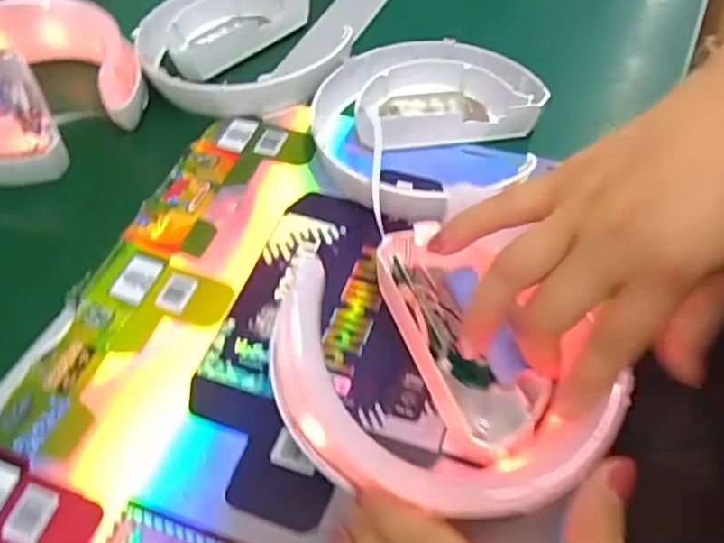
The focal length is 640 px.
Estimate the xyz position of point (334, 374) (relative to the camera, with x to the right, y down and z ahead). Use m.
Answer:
(-0.015, 0.056, 0.345)

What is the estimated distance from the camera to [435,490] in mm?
257

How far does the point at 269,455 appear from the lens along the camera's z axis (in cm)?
31.9

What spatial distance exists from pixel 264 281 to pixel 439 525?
7.33 inches

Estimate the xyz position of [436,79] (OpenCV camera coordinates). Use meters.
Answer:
(0.054, -0.139, 0.465)

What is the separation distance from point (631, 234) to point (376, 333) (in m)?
0.159

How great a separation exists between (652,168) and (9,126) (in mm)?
386

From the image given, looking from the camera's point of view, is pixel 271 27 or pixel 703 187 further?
pixel 271 27

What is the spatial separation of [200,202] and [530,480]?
26.7cm

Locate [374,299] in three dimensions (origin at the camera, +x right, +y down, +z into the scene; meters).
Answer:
(0.007, 0.016, 0.375)

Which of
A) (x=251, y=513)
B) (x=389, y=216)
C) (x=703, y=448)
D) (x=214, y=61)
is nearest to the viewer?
(x=703, y=448)

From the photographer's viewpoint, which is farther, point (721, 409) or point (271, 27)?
point (271, 27)

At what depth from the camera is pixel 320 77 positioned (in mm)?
470

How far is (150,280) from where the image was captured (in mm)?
381

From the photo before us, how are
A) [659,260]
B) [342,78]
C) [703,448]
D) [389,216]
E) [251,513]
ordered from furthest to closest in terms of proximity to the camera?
1. [342,78]
2. [389,216]
3. [251,513]
4. [703,448]
5. [659,260]

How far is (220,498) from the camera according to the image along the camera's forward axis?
1.002ft

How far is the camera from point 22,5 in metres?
0.476

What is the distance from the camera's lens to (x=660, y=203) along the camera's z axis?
0.812 feet

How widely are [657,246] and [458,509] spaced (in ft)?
0.416

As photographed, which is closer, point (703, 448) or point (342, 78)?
point (703, 448)

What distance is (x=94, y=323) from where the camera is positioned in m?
0.359

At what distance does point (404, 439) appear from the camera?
32.4 cm

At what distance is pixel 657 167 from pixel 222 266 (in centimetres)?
24.7
